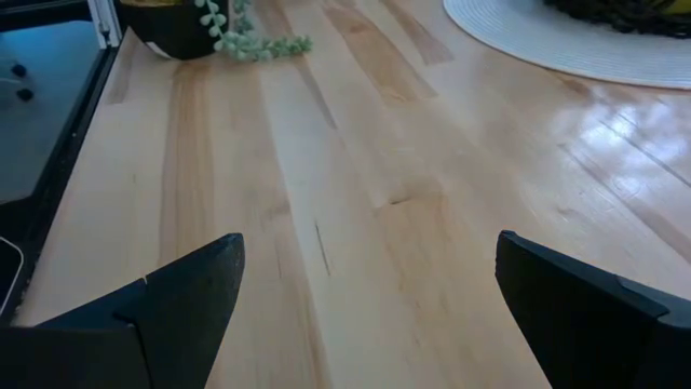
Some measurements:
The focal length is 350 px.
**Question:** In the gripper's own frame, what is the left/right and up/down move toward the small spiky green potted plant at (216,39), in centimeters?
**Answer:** left: 13.2 cm and up: 7.7 cm

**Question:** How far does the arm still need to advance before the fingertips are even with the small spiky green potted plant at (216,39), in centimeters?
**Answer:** 26.6 cm

